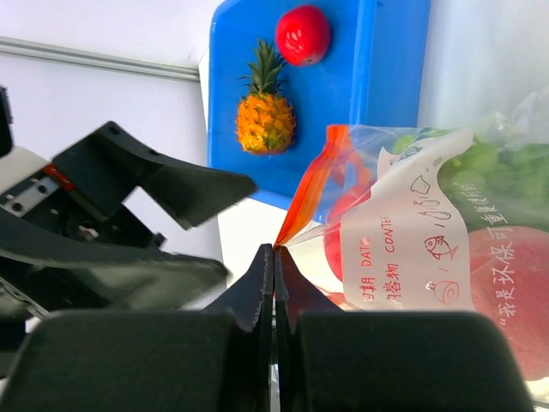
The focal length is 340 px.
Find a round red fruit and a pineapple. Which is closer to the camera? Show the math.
Round red fruit: pixel (304, 32), depth ≈ 46.8 cm
Pineapple: pixel (266, 122), depth ≈ 53.8 cm
Comparison: 46.8 < 53.8
Answer: round red fruit
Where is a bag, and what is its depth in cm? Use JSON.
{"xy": [427, 219], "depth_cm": 16.2}
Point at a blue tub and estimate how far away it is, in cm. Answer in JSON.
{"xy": [366, 81], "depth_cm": 29.9}
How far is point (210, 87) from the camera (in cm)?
60.6
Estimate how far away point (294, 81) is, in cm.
58.5
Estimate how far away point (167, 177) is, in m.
0.25
